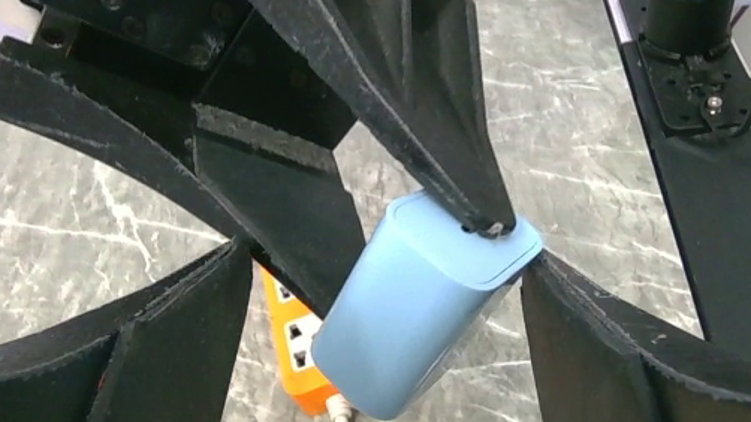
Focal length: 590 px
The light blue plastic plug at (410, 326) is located 3 centimetres from the end effector's fingertips.
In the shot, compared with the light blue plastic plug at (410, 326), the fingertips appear higher.
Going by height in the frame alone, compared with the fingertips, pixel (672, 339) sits lower.
